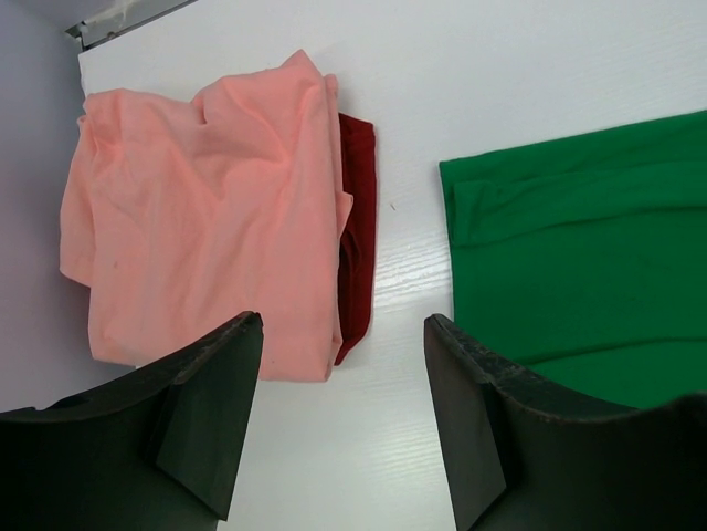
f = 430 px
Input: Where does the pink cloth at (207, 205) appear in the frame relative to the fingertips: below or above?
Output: Above.
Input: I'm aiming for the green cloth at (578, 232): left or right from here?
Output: Right.
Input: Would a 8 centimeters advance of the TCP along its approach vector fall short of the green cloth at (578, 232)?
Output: Yes.
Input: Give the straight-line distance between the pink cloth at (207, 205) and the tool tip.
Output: Around 9.7 inches.
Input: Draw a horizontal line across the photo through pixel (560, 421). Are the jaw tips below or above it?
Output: Above.
